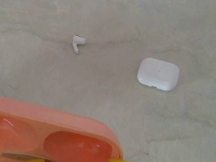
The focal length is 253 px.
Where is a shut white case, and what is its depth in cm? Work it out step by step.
Location: (158, 73)
Opposite edges: (138, 68), (177, 80)
Span in the image = sqrt((177 - 138)^2 + (80 - 68)^2) = 41 px
Physical span ≈ 6.0 cm
Distance = focal length * physical span / span in the image = 253 * 6.0 / 41 = 37.0 cm
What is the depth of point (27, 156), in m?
0.10
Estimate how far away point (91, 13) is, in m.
0.47
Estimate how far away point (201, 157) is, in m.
0.34
